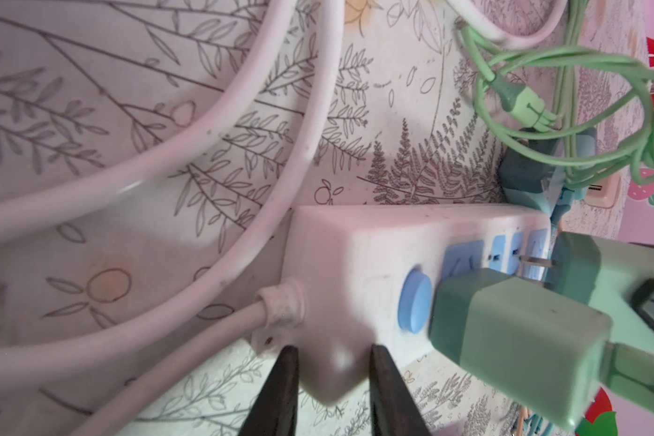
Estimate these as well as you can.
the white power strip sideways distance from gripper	Right: 5 mm
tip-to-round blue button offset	Right: 25 mm; up: 10 mm; forward: 12 mm
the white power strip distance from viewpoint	84 mm
